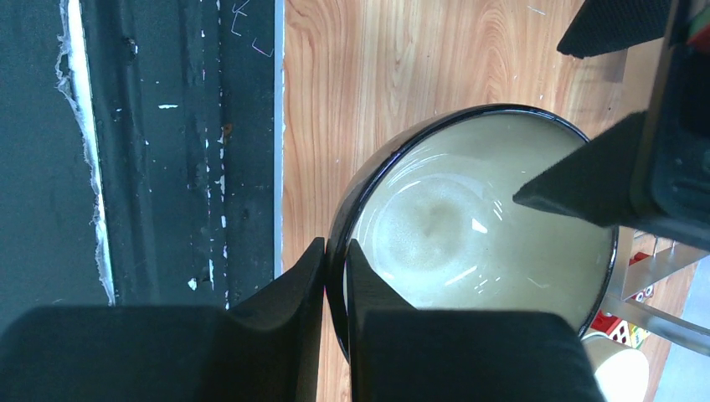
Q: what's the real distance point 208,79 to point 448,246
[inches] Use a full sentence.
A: The vector from point 208,79 to point 448,246 has a length of 6.2in.
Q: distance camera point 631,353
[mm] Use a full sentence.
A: The z-distance from the camera to point 631,353 is 325mm.
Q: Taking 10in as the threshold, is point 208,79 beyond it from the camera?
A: No
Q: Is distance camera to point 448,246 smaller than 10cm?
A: No
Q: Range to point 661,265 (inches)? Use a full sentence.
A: The estimated depth of point 661,265 from the camera is 15.5in.
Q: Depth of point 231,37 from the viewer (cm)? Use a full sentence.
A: The camera is separated from point 231,37 by 21.0cm.
